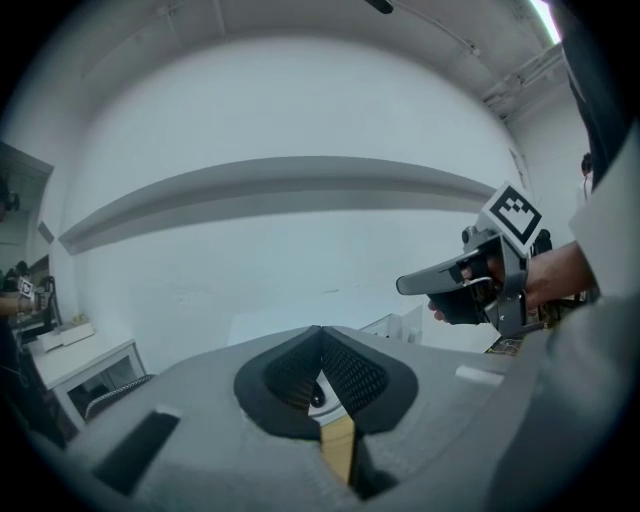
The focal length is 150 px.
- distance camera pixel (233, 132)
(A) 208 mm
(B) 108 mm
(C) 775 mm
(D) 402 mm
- D
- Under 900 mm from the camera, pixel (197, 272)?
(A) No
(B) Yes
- B
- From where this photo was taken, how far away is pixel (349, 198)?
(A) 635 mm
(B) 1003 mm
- A
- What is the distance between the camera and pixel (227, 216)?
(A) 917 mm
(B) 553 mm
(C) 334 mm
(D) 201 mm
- B
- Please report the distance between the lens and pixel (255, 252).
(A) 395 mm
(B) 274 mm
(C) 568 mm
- C
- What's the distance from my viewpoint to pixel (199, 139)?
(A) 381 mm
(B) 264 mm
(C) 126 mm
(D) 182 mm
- A
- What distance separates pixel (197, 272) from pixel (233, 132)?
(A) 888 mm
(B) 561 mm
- B
